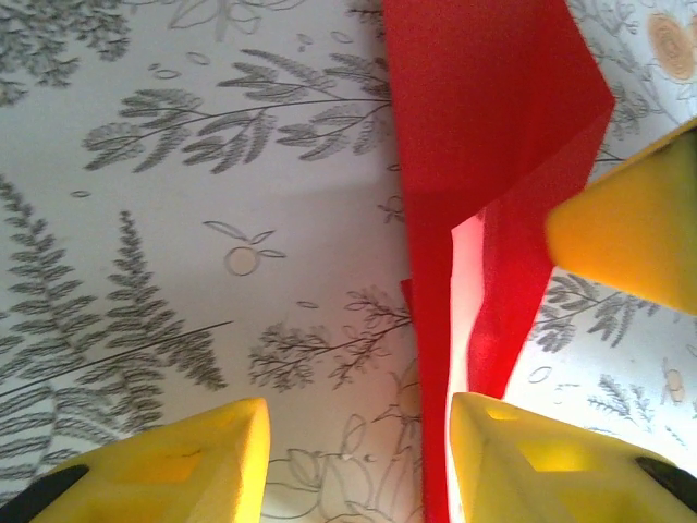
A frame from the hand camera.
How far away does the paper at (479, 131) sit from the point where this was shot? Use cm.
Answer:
Roughly 15.2 cm from the viewpoint.
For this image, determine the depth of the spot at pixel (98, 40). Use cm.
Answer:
Its depth is about 10.8 cm.
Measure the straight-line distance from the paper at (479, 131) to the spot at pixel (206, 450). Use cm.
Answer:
It comes to 13.3 cm.
